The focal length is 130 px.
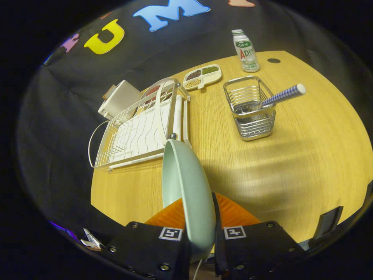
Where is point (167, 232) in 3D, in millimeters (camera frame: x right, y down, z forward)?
(-16, 69, 62)

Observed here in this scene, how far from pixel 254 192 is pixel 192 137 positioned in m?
0.202

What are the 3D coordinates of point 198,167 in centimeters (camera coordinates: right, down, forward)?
(1.1, 2.8, 11.1)

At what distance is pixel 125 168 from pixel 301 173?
0.499 meters

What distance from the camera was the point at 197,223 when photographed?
71 mm

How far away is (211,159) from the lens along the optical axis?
0.259 metres

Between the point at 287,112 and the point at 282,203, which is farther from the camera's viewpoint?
the point at 287,112

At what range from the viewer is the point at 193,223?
7.0 cm

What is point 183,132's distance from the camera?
12.25 inches

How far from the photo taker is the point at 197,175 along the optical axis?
0.333 feet

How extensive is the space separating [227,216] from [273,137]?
0.666 feet

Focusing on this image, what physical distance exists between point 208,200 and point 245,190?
0.140 metres

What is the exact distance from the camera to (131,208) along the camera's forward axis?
0.306m

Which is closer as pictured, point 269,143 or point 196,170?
point 196,170

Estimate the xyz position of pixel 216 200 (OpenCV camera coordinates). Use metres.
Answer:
(0.028, 0.069, 0.110)

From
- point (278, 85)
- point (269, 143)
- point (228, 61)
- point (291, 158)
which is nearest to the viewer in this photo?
point (291, 158)

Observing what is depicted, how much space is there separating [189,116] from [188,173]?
0.287 m

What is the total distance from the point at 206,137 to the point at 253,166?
0.438ft

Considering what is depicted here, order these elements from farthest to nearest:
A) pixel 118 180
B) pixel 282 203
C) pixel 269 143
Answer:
pixel 118 180 → pixel 269 143 → pixel 282 203

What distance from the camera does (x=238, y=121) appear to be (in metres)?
0.225

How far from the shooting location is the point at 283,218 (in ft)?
0.392

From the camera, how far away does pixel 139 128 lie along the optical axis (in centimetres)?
45.7

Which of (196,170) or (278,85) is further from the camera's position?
(278,85)
